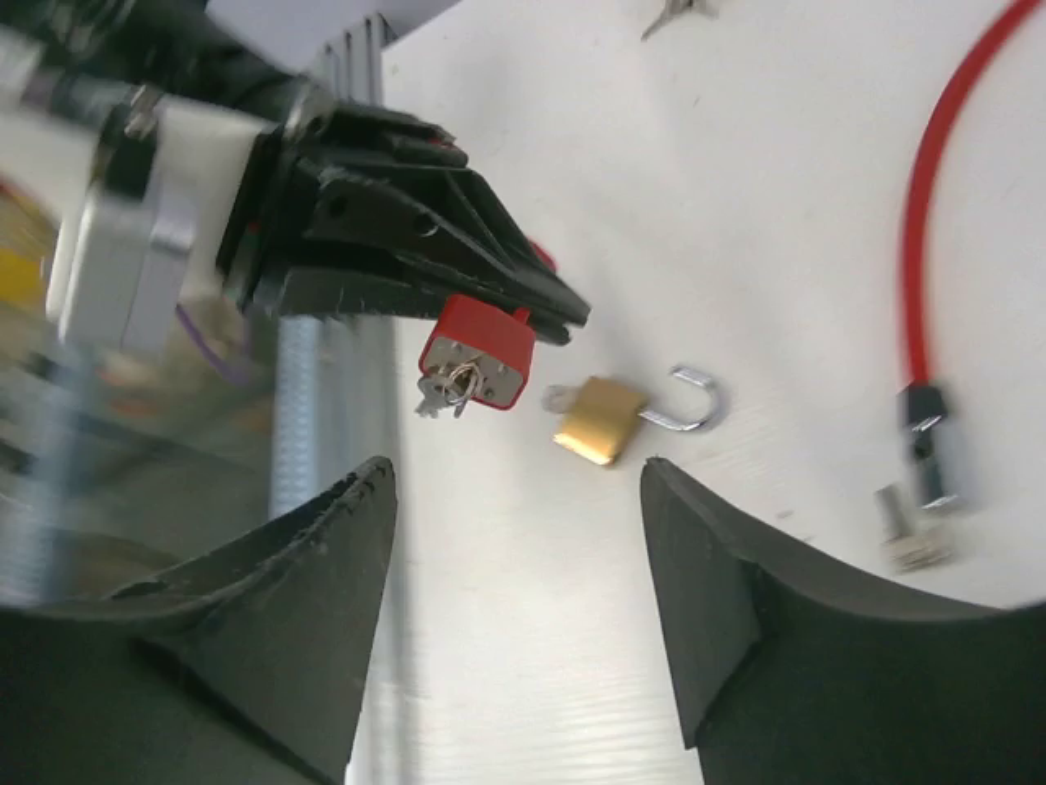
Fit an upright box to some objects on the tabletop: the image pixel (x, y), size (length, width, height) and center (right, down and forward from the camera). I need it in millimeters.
- brass padlock: [602, 416], [109, 55, 18], [61, 16, 379] mm

